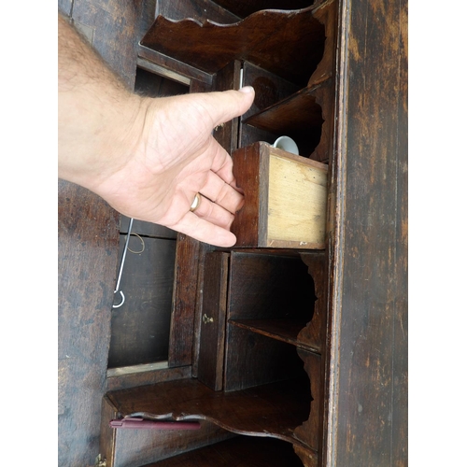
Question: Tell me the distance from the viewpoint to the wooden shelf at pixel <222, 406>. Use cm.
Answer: 72.6 cm

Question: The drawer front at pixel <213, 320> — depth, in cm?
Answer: 78.9 cm

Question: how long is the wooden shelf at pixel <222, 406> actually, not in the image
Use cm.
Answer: 28.2 cm

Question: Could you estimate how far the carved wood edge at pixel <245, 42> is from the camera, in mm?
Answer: 750 mm

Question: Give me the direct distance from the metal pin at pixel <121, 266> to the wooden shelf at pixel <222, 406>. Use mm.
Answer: 247 mm

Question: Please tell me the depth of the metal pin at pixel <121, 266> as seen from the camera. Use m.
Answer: 0.764 m

